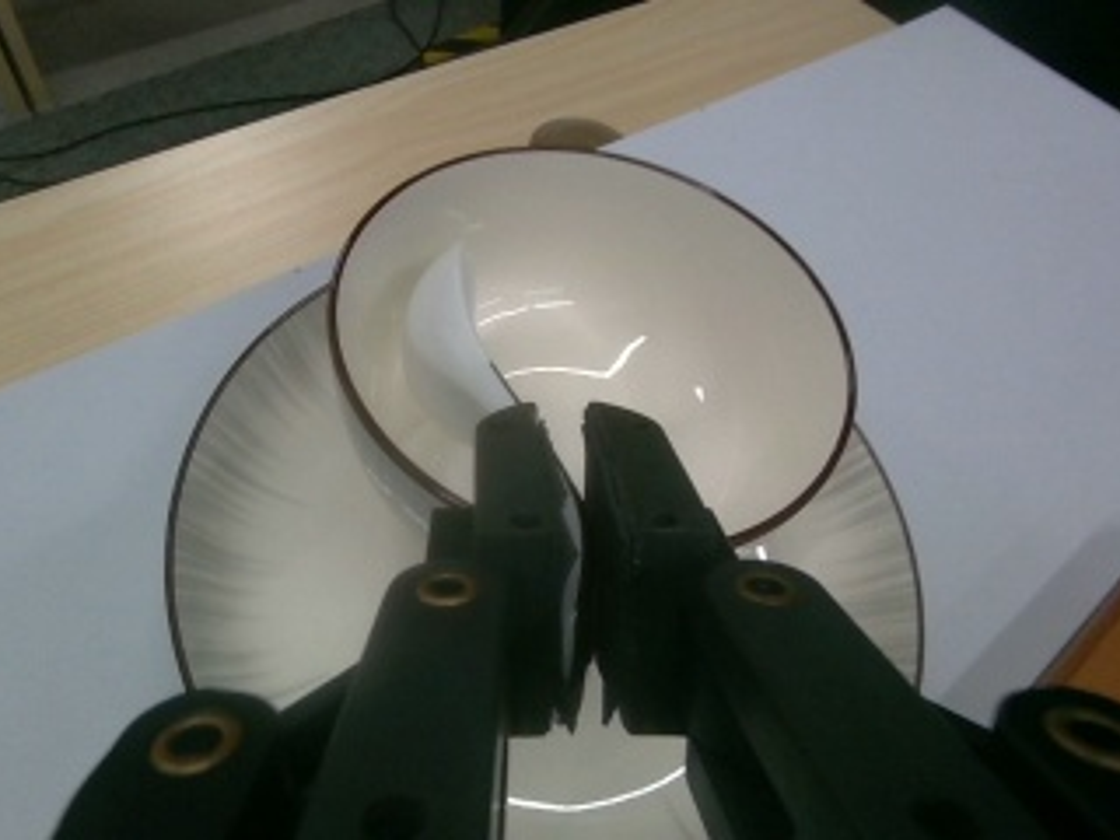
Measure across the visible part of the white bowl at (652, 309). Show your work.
True size ≈ 11.3 cm
Edges: (330, 304), (851, 368)
Apparent size = sqrt((851 - 330)^2 + (368 - 304)^2) = 525 px
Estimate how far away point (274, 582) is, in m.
0.18
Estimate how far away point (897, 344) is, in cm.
26.9
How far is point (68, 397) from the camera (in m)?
0.22
